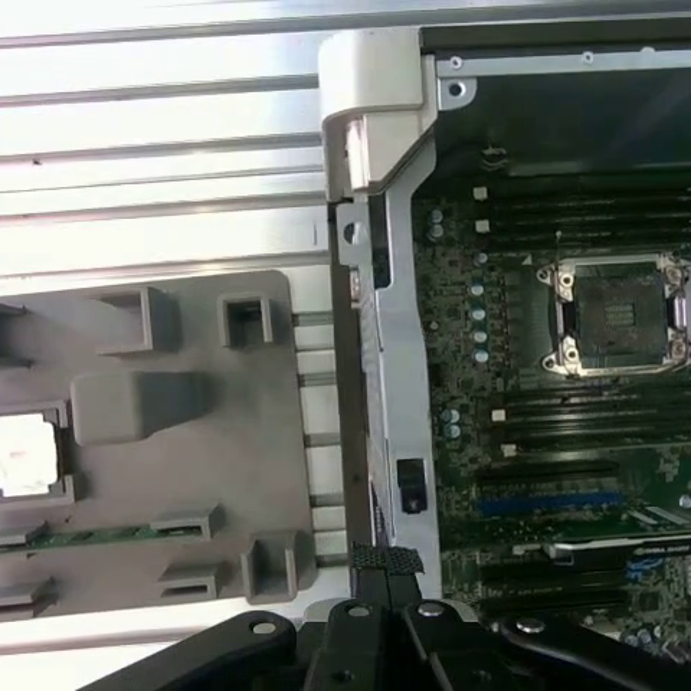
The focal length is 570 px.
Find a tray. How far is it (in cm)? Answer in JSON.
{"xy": [179, 490], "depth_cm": 36.4}
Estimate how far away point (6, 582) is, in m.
0.359
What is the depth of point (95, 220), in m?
0.374
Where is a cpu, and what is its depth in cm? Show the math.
Position in the image: (23, 457)
Edge pixels: (17, 415), (25, 496)
Size in the image = sqrt((25 - 17)**2 + (496 - 415)**2) = 81 px
Physical size ~ 5.0 cm
Depth = focal length * physical size / size in the image = 570 * 5.0 / 81 = 35.2 cm
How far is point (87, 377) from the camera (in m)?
0.228
